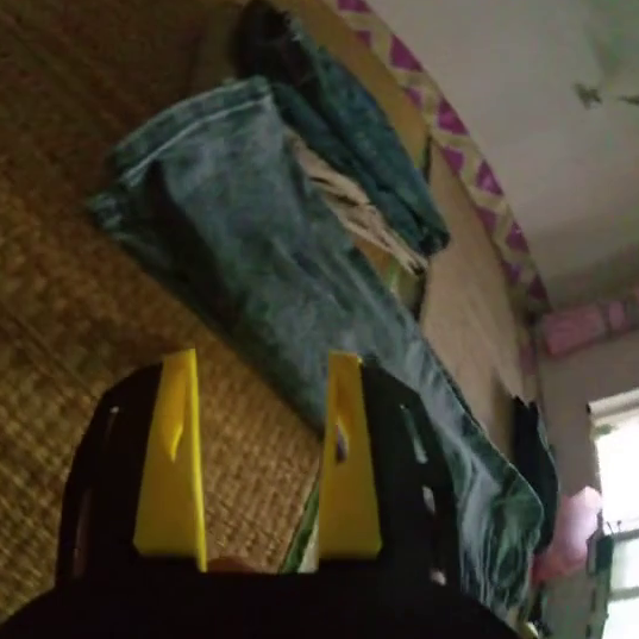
Check whether the distance from the camera to point <500, 352> exceeds 3000 millimetres.
=> No.
How far does the camera sit from point <160, 129>? Measure in mm. Leave out the unit.
=> 201
If I'm looking through this camera, how far away is point <66, 393>? Measure in mm. Leave out the unit.
=> 158
Order point <477, 95> and point <569, 374> by distance to the camera: which is closest?
=> point <477, 95>
I need to know: is point <471, 145> nearer the camera than point <227, 196> is?
=> No.
what's the real distance point <160, 129> to point <569, 374>
Measure in mm. Leave out the unit.
=> 2510
Taking depth into account, what's the distance between point <477, 95> and point <66, 393>? Measure in mm. Leave out the unit.
=> 2249
